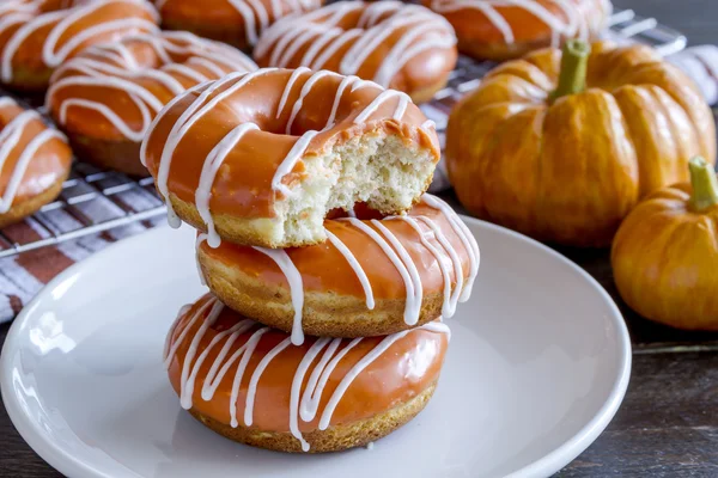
The estimated length of the bitten donut at (x=287, y=154) is 8.0 cm.
The real-world width of the small orange pumpkin at (x=576, y=139) is close to 9.9 cm.
In camera coordinates, the bitten donut at (x=287, y=154) has a depth of 39.8 cm.
The depth of the small orange pumpkin at (x=576, y=139) is 54.9 cm.
The direct distance between the bitten donut at (x=287, y=154) and the small orange pumpkin at (x=576, y=139) works out to 18.1 cm.
